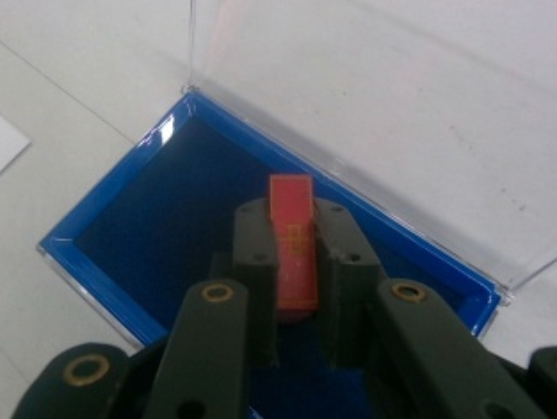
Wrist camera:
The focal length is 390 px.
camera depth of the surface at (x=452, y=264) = 4.9 in
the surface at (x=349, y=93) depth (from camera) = 6.7 in
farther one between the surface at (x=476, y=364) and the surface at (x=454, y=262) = the surface at (x=454, y=262)
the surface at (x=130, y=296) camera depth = 4.9 in
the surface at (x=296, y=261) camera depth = 3.6 in
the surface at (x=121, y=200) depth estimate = 5.4 in
